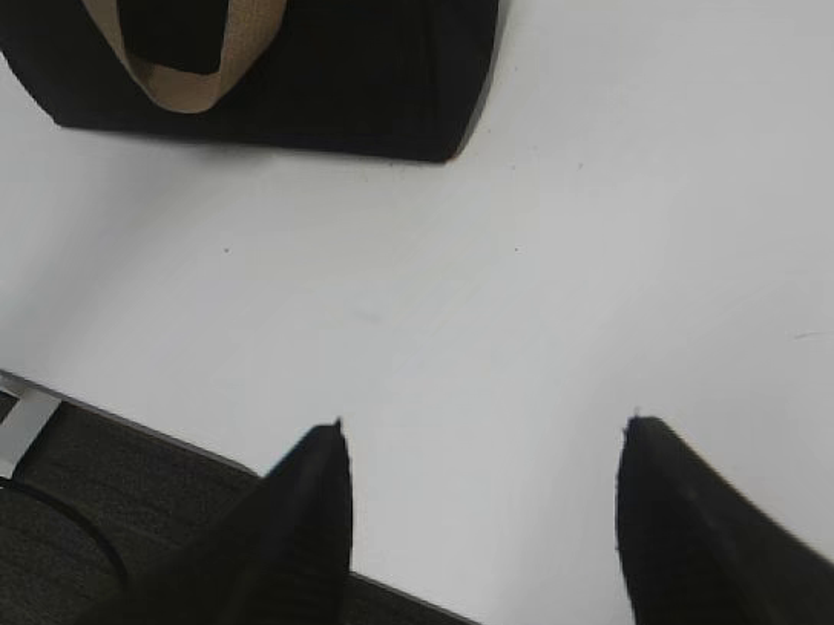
Q: How far ahead along the tool axis is the bag at (342,69) from the TCP (cm)?
A: 28.7 centimeters
Q: Is the bag at (342,69) positioned to the left or right of the gripper in this frame?
A: left
